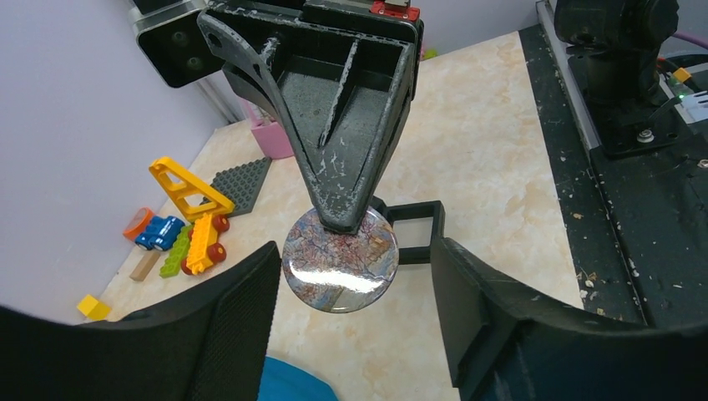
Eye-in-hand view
I wonder if the spot at (x=510, y=130) is further away from the camera than the spot at (x=83, y=271). No.
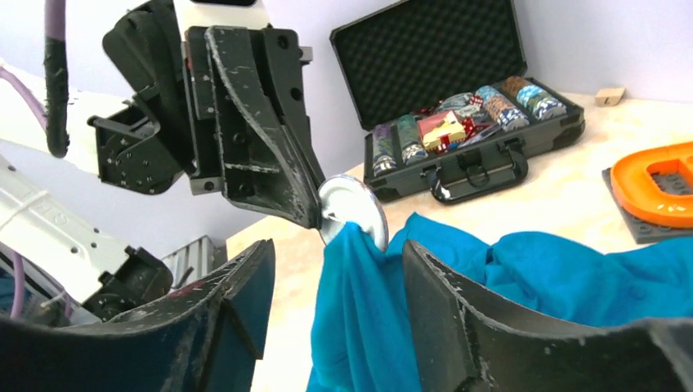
I wonder if the spot at (x=261, y=295) is further away from the camera than the spot at (x=346, y=216). No.
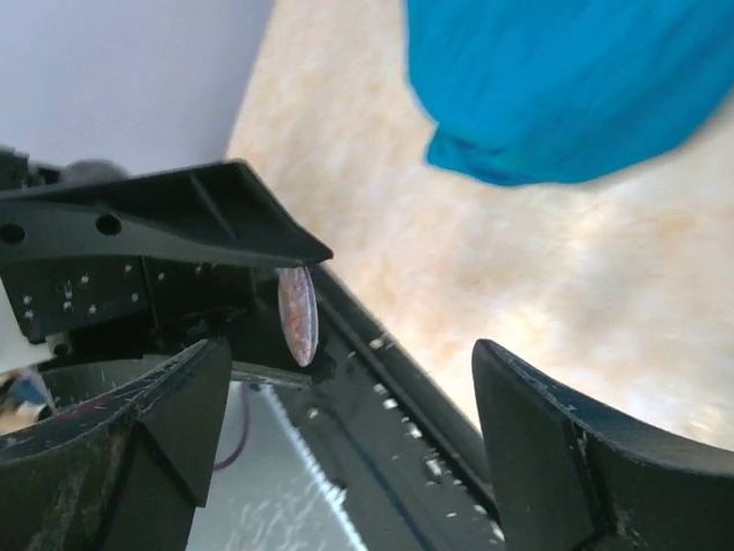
I wonder if the spot at (x=39, y=91) is further away from the camera than the spot at (x=314, y=253). Yes.
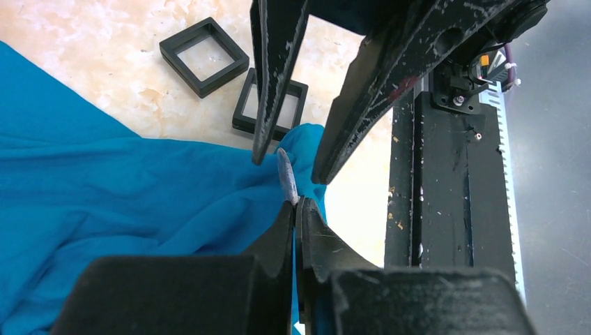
I wonder if the spot at (x=401, y=68) is further away from the camera than the spot at (x=420, y=156). No.
